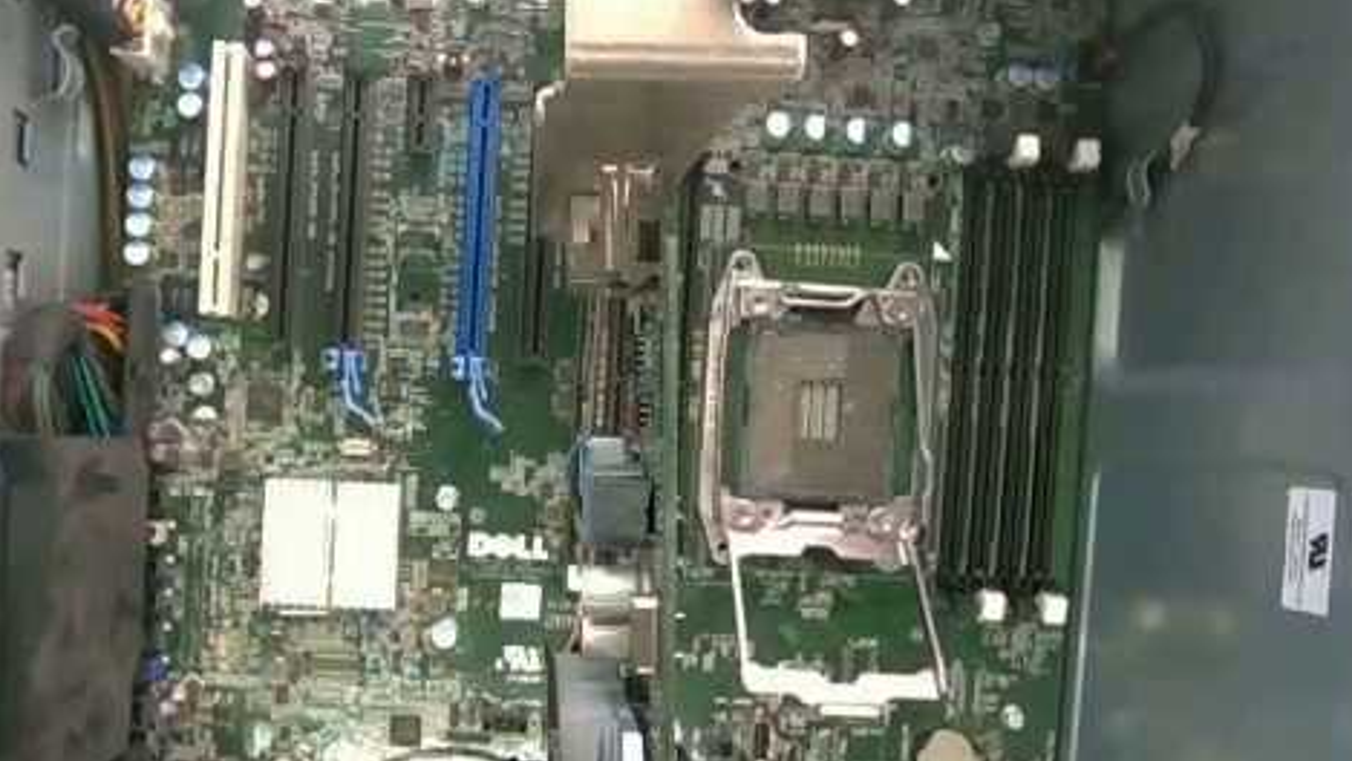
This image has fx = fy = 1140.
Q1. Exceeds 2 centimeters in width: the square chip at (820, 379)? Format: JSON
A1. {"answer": true}

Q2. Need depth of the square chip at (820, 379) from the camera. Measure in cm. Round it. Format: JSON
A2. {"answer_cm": 37}

